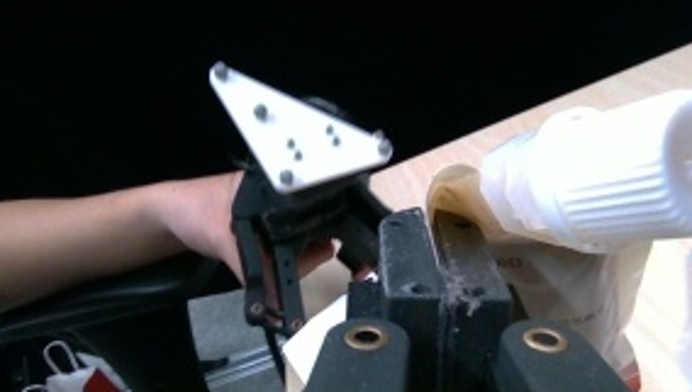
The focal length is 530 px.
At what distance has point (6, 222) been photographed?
1.316ft

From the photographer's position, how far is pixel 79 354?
3.882 feet

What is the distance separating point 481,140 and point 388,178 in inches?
4.02

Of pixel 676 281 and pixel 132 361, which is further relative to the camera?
pixel 132 361

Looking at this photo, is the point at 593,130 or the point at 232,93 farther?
the point at 232,93

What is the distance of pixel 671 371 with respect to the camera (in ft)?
0.829

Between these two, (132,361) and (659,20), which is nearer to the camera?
(132,361)

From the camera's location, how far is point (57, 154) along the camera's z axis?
1125mm

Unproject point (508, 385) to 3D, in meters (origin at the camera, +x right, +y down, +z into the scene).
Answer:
(0.021, 0.024, 0.065)

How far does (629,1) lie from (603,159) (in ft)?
3.693

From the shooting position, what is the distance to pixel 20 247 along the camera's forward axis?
0.395 metres

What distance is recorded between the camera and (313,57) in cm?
103.5

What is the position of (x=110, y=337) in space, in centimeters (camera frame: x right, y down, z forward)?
(-19.2, 11.6, 44.0)

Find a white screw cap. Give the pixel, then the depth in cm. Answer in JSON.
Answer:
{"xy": [637, 169], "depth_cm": 7.5}

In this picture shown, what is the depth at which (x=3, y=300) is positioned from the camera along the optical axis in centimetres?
41.7

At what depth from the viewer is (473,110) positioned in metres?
1.093

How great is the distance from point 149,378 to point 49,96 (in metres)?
0.805

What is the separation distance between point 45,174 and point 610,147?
1.261 meters
